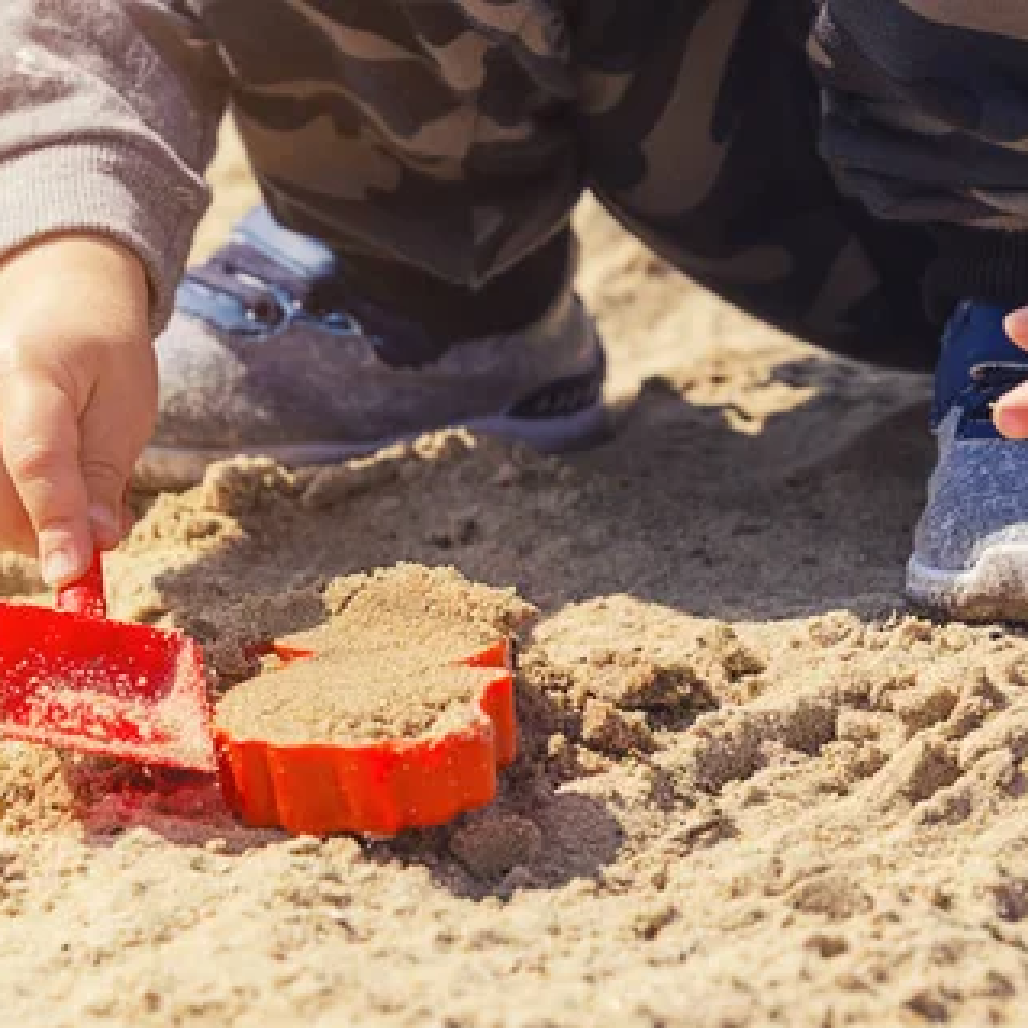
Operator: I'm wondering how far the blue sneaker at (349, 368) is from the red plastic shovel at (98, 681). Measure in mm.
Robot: 229mm
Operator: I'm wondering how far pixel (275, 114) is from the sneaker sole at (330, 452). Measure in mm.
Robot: 108mm
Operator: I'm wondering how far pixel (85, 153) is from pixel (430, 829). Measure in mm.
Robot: 250mm
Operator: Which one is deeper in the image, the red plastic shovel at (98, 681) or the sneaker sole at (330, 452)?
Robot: the sneaker sole
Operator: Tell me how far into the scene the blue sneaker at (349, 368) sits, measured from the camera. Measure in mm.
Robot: 1001mm
